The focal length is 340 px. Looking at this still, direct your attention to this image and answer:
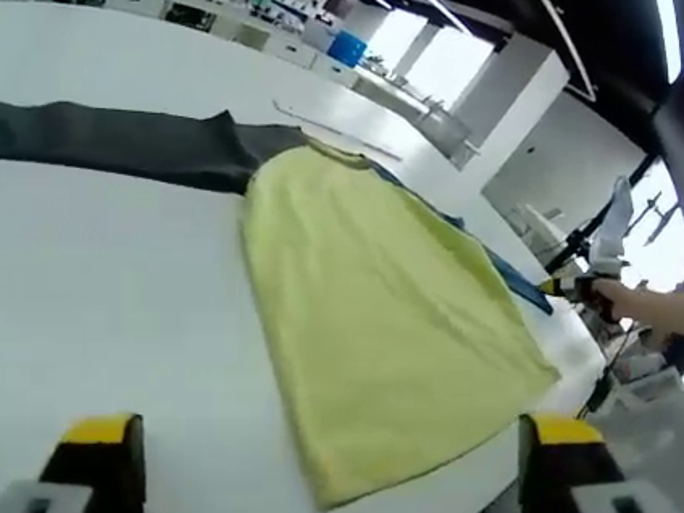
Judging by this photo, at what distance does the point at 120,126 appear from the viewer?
0.25 m

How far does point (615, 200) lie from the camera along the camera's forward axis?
782mm

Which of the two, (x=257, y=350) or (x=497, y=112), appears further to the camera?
(x=497, y=112)

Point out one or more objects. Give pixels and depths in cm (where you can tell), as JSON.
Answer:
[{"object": "blue sleeve", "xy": [508, 278]}, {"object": "dark grey sleeve", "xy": [89, 141], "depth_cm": 21.3}, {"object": "white table", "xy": [8, 318]}]

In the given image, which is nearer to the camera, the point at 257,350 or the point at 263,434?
the point at 263,434

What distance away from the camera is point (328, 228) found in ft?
1.01

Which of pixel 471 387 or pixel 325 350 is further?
pixel 471 387

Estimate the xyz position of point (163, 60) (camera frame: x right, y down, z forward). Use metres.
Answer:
(-0.299, -0.341, 0.451)

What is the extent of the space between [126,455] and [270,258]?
176 millimetres

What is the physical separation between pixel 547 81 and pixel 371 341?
5.11 m

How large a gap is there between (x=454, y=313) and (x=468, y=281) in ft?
0.33

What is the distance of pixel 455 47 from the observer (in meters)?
5.07

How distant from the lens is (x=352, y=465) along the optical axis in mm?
152

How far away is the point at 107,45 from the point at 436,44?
656.4 centimetres

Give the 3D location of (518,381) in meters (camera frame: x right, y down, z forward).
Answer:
(0.189, 0.129, 0.307)

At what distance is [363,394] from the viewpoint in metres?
0.19

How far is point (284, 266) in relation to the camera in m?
0.24

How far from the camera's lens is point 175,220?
0.21 meters
